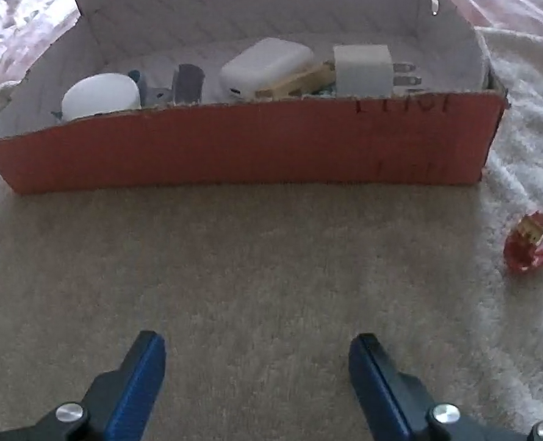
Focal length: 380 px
Input: Between the spot at pixel x=86, y=9 and the spot at pixel x=531, y=221, which is further from where the shot was taken?
Output: Checking the spot at pixel x=531, y=221 against the spot at pixel x=86, y=9, the farther from the camera turns out to be the spot at pixel x=86, y=9.
Input: If I'm looking through this camera, how far away is the spot at pixel x=414, y=61, in metres?
Output: The photo places the spot at pixel x=414, y=61 at a depth of 0.225 meters.
Input: Is the camera more than 0.07 meters away from the spot at pixel x=341, y=244? Write 1 for yes and 0 for no.
Output: 1
Input: Relative to the camera, is the spot at pixel x=296, y=38 farther off than the spot at pixel x=11, y=164? Write 1 for yes and 0 for no.
Output: 1
Input: Let me check the distance from the spot at pixel x=124, y=66 to the spot at pixel x=414, y=61. Measure in metres.
Output: Measured point to point, the spot at pixel x=124, y=66 and the spot at pixel x=414, y=61 are 0.229 meters apart.
Input: depth of the spot at pixel x=124, y=66
Measure in metres.
Output: The range from the camera to the spot at pixel x=124, y=66 is 0.282 meters.
